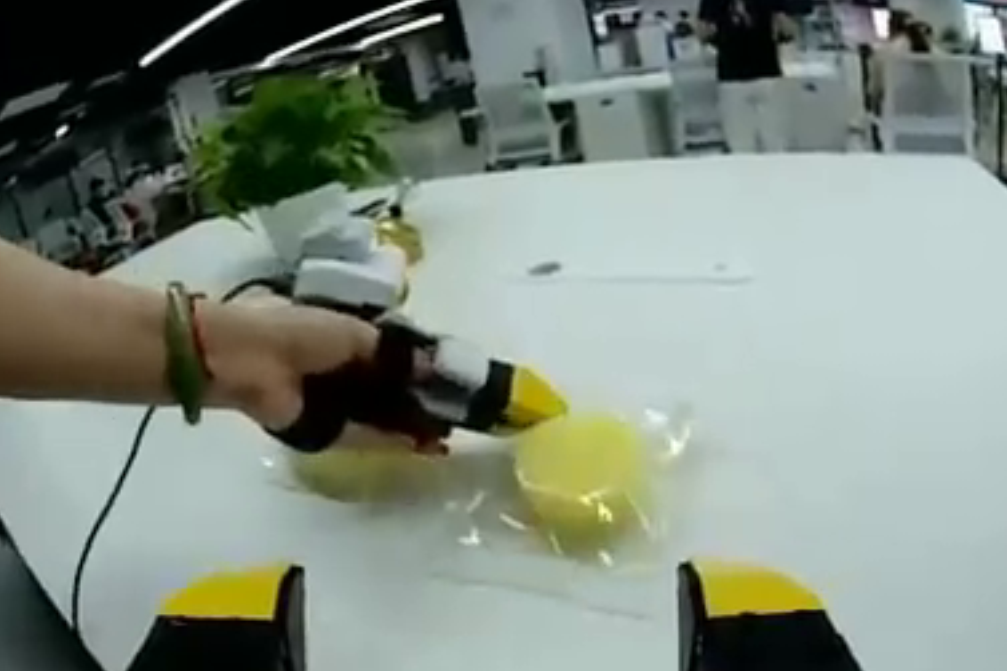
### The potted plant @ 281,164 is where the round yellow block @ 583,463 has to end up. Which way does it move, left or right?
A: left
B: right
A

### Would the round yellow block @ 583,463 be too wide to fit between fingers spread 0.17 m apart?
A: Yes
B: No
B

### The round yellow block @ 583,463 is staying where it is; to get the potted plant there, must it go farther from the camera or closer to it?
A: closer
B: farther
A

